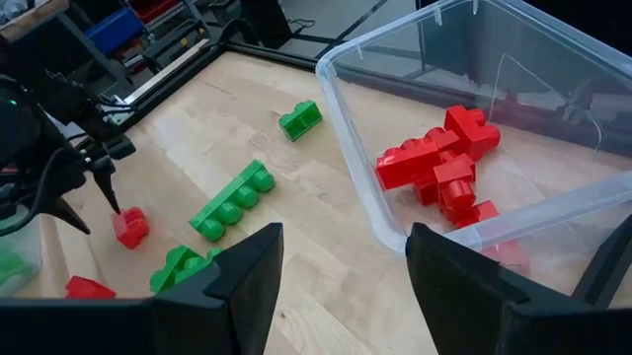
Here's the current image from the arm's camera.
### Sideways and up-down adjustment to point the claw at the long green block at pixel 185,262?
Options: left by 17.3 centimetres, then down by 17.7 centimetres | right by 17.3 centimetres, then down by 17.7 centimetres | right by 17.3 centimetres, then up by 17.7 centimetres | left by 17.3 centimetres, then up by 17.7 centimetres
left by 17.3 centimetres, then down by 17.7 centimetres

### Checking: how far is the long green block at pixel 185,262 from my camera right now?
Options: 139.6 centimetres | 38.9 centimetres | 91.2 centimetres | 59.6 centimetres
38.9 centimetres

